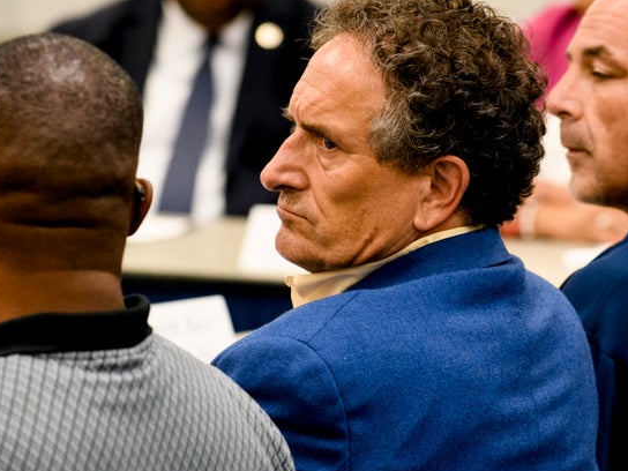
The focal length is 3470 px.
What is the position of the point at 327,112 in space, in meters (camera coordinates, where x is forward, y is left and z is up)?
(3.46, -0.01, 0.12)

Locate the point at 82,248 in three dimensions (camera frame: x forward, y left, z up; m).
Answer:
(2.67, 0.18, -0.01)

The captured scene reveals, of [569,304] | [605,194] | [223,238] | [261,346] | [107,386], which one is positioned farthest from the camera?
[223,238]

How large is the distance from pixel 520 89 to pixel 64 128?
0.94 m

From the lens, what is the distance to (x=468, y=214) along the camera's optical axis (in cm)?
344

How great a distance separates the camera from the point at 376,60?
3407 millimetres

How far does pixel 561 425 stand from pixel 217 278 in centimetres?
352

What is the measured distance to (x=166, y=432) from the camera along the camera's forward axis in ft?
8.59

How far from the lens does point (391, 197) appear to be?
3395 mm

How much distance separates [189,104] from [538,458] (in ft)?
18.3

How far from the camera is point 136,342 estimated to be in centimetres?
266

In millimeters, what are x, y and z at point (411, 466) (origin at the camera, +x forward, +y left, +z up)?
(2991, -84, -200)

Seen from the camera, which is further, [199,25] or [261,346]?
[199,25]

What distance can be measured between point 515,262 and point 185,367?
67cm

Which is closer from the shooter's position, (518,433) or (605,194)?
(518,433)

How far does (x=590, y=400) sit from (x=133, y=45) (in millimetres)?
5552

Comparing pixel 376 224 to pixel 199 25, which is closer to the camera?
pixel 376 224

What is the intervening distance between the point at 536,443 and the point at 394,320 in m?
0.21

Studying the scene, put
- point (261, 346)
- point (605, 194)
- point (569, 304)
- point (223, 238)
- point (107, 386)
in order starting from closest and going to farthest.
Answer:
point (107, 386)
point (261, 346)
point (569, 304)
point (605, 194)
point (223, 238)

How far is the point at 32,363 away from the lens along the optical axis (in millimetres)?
2521

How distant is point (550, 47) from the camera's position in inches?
327

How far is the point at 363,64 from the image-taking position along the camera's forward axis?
342 centimetres

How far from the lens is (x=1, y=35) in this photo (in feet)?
45.4
